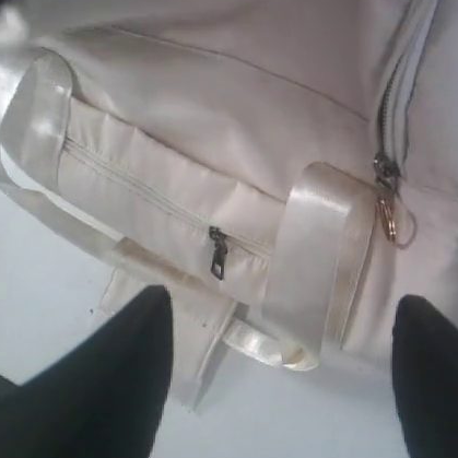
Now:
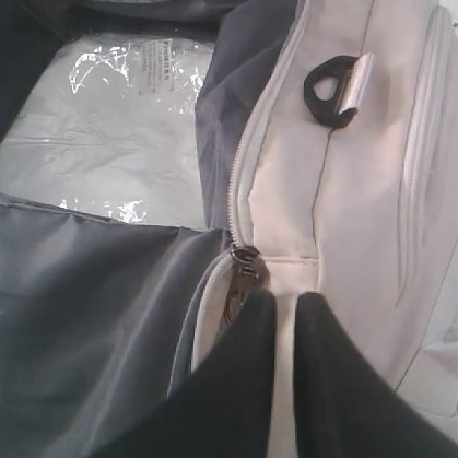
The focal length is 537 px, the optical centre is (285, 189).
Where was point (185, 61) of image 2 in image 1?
out of view
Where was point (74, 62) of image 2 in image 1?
out of view
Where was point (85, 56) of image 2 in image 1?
out of view
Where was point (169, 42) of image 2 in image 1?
out of view
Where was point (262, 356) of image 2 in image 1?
on the gripper
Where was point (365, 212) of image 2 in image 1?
out of view
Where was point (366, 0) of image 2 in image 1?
out of view
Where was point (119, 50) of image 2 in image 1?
out of view
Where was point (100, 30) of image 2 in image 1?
out of view
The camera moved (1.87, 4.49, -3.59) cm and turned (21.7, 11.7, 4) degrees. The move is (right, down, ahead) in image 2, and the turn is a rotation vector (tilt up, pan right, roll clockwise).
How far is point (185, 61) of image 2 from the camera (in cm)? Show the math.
In image 1: out of view, so can't triangulate
Depth ~ 44.2 cm
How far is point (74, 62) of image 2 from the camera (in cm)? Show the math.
In image 1: out of view, so can't triangulate
Depth ~ 48.2 cm
